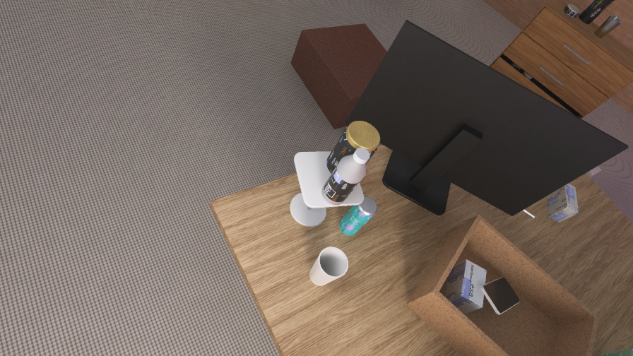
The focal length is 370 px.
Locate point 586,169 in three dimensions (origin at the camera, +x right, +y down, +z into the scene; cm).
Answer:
(67.7, -2.0, 93.0)

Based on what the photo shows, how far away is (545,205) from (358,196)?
855 mm

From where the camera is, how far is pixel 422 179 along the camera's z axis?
44.36 inches

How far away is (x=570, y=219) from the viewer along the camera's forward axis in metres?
1.33

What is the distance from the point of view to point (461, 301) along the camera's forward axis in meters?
0.95

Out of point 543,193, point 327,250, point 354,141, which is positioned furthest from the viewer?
point 543,193

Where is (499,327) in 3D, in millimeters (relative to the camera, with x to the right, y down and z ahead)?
(492, 402, 1000)

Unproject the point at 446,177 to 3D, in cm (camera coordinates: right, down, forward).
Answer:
(39.2, -0.1, 112.4)

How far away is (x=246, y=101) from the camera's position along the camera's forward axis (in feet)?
7.04

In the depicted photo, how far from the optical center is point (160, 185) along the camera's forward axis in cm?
171.3

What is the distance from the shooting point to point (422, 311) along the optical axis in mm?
927

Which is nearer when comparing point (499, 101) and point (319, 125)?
point (499, 101)

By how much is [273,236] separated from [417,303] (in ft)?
1.29

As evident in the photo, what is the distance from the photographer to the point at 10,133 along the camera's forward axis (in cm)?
161.9

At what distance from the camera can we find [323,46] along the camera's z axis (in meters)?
2.20

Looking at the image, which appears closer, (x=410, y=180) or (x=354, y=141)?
(x=354, y=141)

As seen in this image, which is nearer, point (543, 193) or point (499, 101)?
point (499, 101)

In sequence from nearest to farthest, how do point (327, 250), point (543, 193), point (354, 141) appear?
point (354, 141) < point (327, 250) < point (543, 193)

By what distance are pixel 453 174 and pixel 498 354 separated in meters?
0.49

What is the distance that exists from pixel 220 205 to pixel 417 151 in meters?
0.58

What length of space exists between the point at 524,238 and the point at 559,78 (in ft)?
4.95

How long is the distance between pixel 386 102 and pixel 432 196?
0.35 m

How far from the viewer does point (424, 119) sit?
100.1cm
